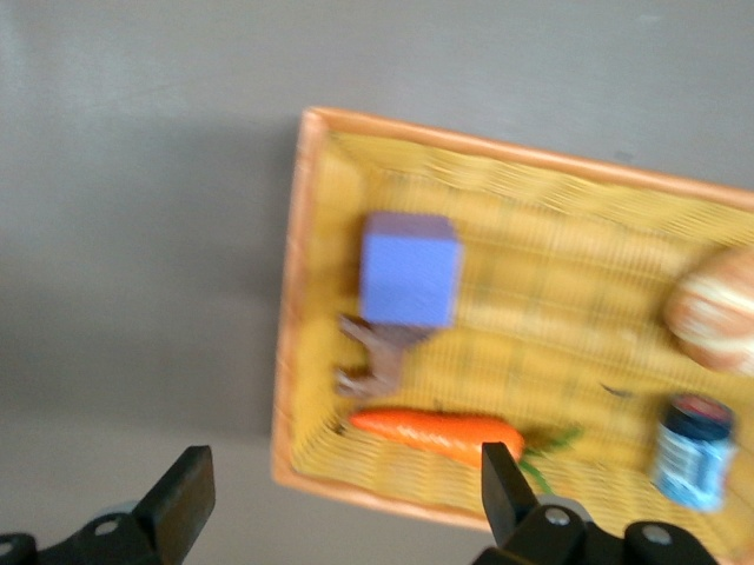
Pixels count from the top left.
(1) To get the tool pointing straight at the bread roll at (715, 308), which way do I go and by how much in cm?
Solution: 24.3 right, 2.6 up
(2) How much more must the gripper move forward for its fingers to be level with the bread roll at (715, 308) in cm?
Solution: 14.8
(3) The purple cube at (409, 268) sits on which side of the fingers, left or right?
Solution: right
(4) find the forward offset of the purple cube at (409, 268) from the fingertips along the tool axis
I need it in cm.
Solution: 13.5
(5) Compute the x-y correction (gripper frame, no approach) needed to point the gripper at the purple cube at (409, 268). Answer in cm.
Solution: 3.1 right, 5.4 up
